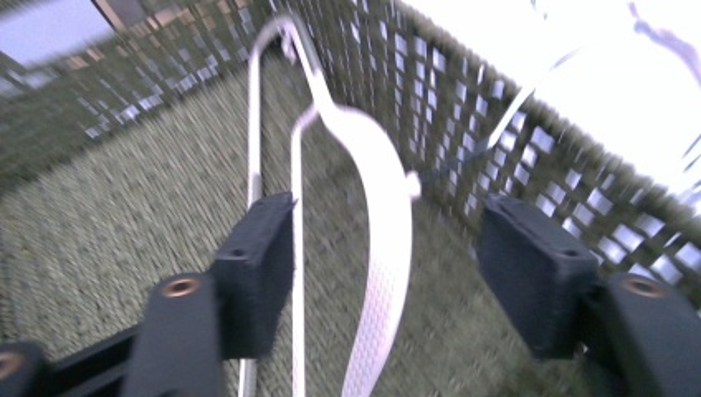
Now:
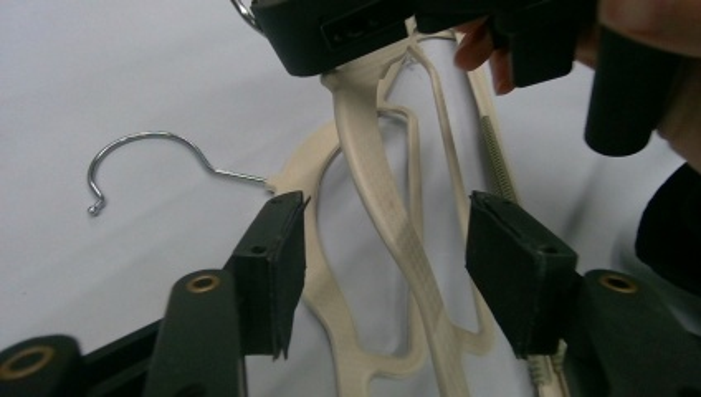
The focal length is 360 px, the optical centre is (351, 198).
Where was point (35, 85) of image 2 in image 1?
out of view
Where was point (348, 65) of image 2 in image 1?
moved
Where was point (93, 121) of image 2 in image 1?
out of view
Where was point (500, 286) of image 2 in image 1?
on the gripper
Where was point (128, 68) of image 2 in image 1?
out of view
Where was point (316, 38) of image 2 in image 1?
out of view
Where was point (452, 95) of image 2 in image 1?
out of view
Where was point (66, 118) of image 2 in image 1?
out of view
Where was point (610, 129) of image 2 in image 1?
out of view
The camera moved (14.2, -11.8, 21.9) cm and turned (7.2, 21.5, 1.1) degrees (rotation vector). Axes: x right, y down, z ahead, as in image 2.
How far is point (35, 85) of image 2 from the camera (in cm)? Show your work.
Match in image 1: out of view, so can't triangulate
Estimated depth ≈ 18.0 cm
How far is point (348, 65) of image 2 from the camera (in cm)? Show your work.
Match in image 1: it moved, so can't triangulate
Estimated depth ≈ 11.3 cm
